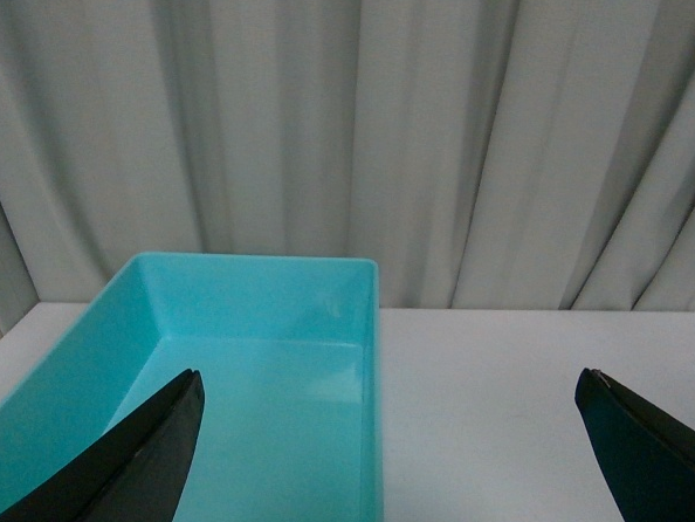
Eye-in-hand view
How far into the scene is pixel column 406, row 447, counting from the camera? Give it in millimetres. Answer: About 392 millimetres.
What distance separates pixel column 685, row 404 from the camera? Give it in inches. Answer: About 17.5 inches.
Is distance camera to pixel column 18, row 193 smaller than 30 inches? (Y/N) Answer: Y.
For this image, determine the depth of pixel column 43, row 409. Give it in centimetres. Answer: About 32.3 centimetres.
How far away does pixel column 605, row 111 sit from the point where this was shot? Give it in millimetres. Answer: About 427 millimetres.
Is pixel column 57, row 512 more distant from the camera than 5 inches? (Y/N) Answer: N.
